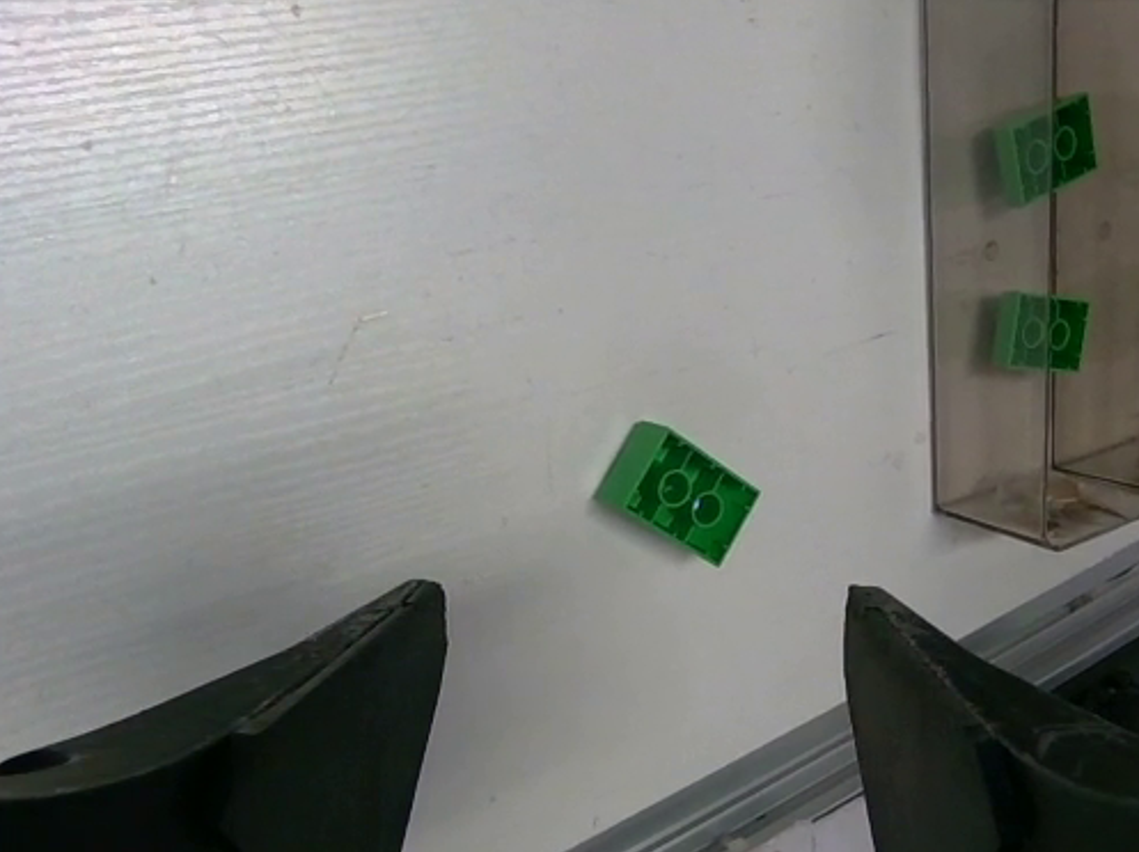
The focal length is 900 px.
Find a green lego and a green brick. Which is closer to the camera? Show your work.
Green lego: at (1048, 150), depth ≈ 35.5 cm
Green brick: at (661, 482), depth ≈ 30.3 cm
Depths: 30.3 < 35.5
Closer to the camera: green brick
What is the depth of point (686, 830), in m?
0.374
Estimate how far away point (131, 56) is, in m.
0.223
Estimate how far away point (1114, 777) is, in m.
0.070
